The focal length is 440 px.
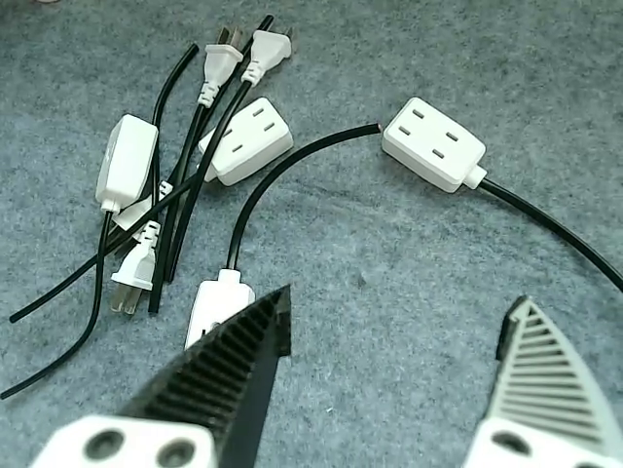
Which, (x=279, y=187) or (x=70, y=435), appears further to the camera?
(x=279, y=187)

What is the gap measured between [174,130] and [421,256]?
0.167 meters

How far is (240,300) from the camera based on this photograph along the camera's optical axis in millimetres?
220

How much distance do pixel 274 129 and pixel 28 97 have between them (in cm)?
17.6

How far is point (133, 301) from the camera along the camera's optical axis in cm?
23.9

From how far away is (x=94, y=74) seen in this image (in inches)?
11.52

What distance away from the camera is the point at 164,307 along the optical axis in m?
0.242

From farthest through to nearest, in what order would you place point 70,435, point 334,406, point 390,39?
1. point 390,39
2. point 334,406
3. point 70,435

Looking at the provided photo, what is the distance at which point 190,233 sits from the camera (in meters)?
0.252

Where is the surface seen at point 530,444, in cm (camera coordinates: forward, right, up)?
(7.4, 3.8, -3.6)

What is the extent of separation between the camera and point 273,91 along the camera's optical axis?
27.3 centimetres

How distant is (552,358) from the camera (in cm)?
9.8

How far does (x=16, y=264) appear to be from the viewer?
10.30 inches

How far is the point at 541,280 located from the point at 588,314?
0.085 ft

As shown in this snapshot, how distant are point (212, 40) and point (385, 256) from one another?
0.593ft

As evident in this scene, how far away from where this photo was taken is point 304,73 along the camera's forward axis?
0.898 ft

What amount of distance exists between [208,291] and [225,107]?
4.66 inches

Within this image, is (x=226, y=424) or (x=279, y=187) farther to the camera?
(x=279, y=187)

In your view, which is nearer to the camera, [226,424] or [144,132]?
[226,424]

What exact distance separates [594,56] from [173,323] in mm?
280

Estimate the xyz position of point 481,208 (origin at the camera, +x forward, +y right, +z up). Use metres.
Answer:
(0.235, 0.094, 0.011)

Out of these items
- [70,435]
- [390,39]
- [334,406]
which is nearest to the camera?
[70,435]

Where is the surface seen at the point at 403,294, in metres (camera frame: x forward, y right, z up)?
(0.227, 0.051, -0.034)
